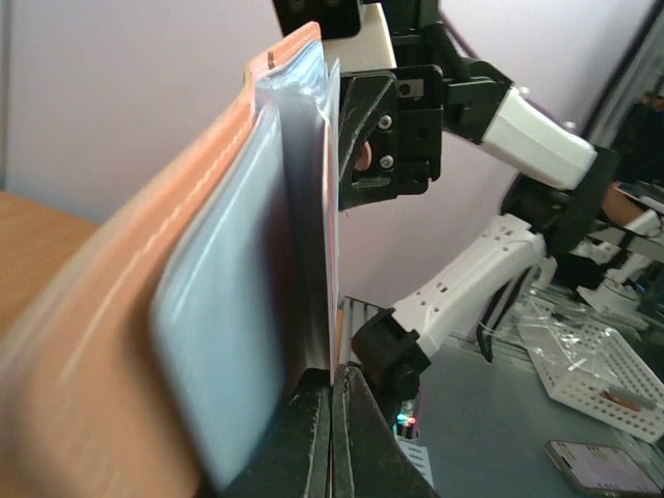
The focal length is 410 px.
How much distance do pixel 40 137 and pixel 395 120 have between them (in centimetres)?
80.2

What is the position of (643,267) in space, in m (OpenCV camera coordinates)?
(0.913, 0.062, 1.165)

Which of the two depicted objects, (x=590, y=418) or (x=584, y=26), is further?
(x=590, y=418)

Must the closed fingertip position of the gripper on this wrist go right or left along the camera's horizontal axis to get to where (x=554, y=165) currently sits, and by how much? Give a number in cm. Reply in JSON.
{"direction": "right", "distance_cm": 22.4}

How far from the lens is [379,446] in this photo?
0.199 feet

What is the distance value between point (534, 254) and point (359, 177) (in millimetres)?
337

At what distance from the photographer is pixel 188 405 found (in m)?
0.061

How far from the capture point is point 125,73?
2.300ft

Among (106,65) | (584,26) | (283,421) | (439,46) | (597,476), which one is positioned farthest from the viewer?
(106,65)

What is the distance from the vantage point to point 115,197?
77.8 centimetres

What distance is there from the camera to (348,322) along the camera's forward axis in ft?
2.450

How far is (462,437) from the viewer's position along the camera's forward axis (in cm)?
56.9

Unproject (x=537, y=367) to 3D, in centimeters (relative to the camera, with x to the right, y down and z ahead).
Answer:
(40.7, 23.7, 78.5)

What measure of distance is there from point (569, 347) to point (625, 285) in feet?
2.159

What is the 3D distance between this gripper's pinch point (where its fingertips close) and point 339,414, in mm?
24

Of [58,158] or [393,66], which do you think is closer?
[393,66]

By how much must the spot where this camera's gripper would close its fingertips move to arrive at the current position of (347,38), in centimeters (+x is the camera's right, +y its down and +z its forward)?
(0.9, -14.0, 11.2)

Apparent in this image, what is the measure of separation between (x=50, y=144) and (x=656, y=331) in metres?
1.615

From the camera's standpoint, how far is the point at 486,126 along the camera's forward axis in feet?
1.098

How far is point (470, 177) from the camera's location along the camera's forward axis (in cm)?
72.2

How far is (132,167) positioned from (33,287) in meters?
0.289

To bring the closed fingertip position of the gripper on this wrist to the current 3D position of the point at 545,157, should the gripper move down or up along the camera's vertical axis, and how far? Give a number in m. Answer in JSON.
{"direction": "up", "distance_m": 0.119}

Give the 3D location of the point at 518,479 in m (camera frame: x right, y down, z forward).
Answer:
(0.250, 0.308, 0.530)

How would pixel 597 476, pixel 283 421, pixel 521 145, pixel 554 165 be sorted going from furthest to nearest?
pixel 597 476 > pixel 554 165 > pixel 521 145 > pixel 283 421

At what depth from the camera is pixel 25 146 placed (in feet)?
2.498

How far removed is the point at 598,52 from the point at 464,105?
19.29 inches

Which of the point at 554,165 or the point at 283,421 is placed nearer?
the point at 283,421
